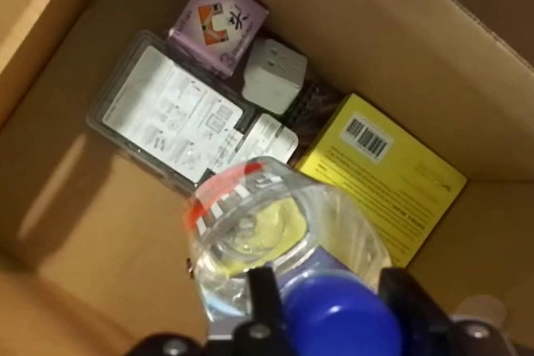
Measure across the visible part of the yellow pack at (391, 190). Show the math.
Real size ~ 14.1 cm
Endpoints: (319, 136), (436, 225)
Apparent size = sqrt((436 - 319)**2 + (225 - 136)**2) = 147 px
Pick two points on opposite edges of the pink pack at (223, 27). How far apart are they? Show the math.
Real size ~ 6.1 cm
Endpoints: (185, 5), (250, 43)
Apparent size = sqrt((250 - 185)**2 + (43 - 5)**2) = 75 px
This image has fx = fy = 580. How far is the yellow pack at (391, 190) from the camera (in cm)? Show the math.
Depth = focal length * real size / apparent size = 580 * 14.1 / 147 = 55.6 cm
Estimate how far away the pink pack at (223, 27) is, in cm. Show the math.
Depth = focal length * real size / apparent size = 580 * 6.1 / 75 = 47.2 cm
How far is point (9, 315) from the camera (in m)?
0.418
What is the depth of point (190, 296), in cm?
57.5
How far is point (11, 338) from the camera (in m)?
0.383
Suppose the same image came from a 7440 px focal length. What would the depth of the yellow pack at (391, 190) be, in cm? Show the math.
Depth = focal length * real size / apparent size = 7440 * 14.1 / 147 = 713.6 cm
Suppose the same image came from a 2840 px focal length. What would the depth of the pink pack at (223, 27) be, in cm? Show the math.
Depth = focal length * real size / apparent size = 2840 * 6.1 / 75 = 231.0 cm
